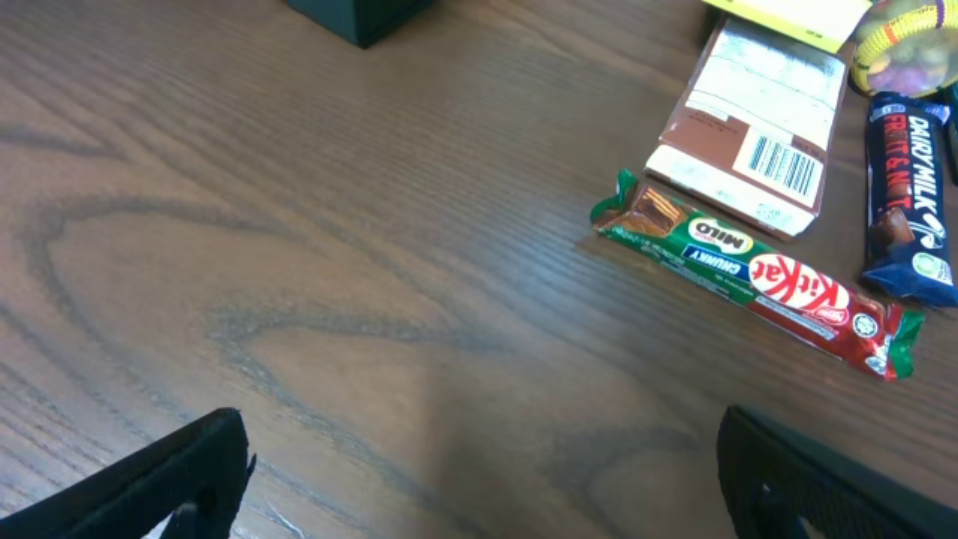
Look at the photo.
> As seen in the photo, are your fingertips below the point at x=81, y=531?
No.
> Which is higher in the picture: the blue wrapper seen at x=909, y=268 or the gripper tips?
In the picture, the blue wrapper seen at x=909, y=268 appears higher than the gripper tips.
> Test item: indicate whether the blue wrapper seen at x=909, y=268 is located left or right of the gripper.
It's right for the blue wrapper seen at x=909, y=268.
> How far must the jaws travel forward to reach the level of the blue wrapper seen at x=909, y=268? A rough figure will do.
About 12 cm.
